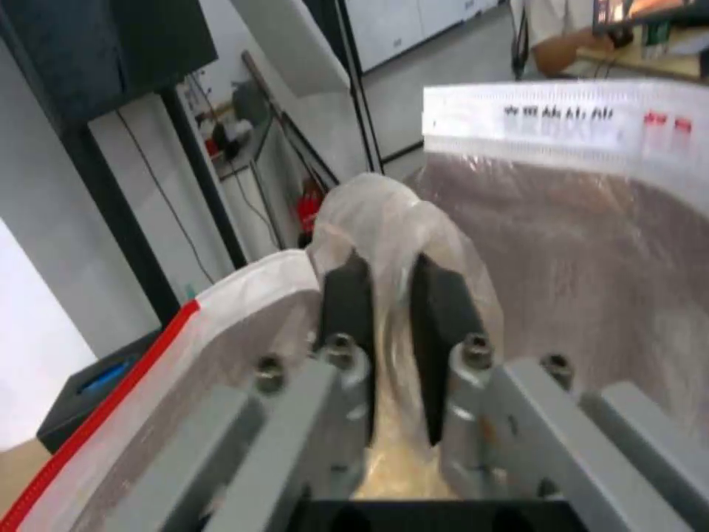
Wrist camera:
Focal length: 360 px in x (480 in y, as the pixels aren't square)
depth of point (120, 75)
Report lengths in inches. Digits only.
28.7

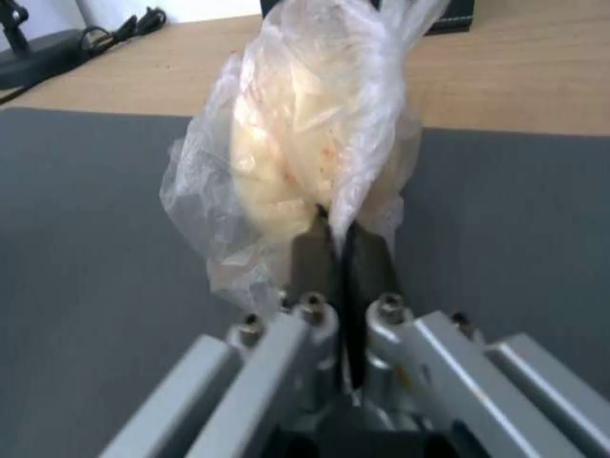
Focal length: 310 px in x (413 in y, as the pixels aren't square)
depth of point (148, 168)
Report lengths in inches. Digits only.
9.1

